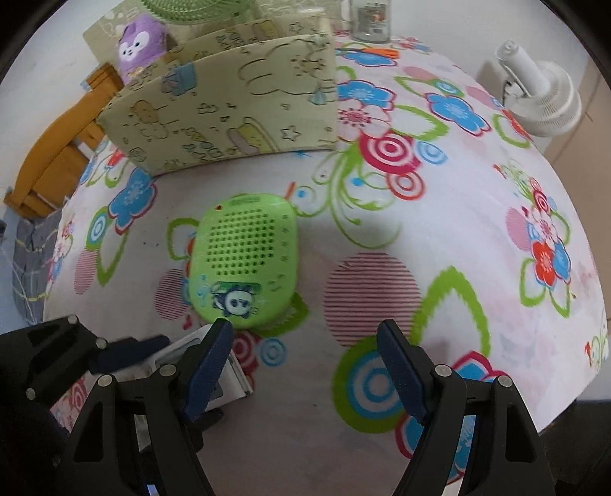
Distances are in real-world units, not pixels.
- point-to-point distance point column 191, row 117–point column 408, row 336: 20 centimeters
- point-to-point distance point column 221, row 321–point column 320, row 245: 8 centimeters
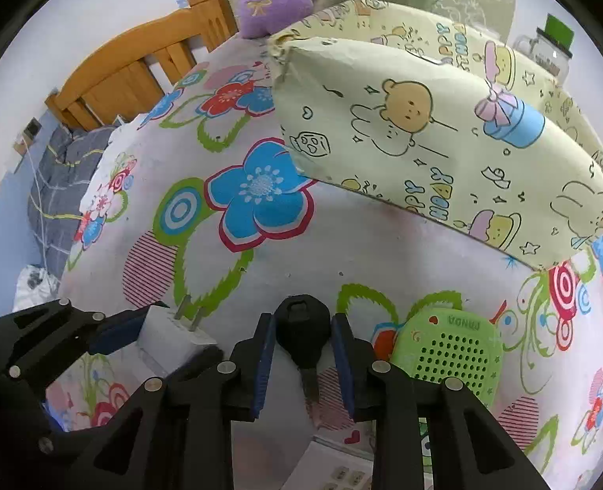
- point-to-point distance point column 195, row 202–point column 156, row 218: 4 centimeters
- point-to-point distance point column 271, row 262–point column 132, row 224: 14 centimeters
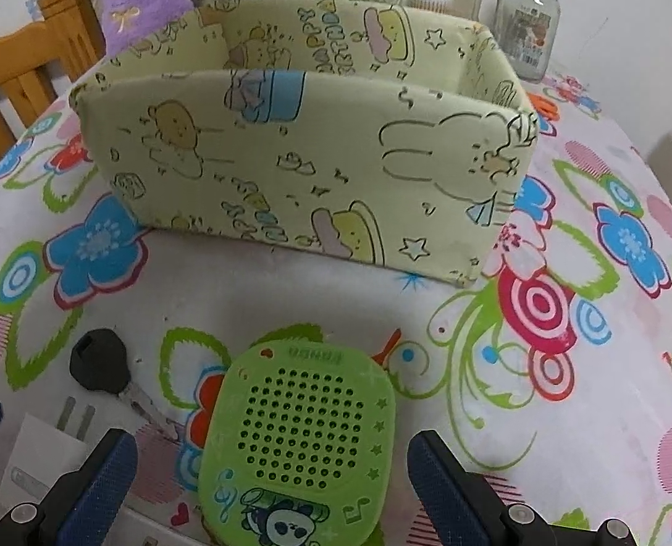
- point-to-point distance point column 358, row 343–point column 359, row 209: 6 centimeters
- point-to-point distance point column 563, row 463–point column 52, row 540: 19 centimeters
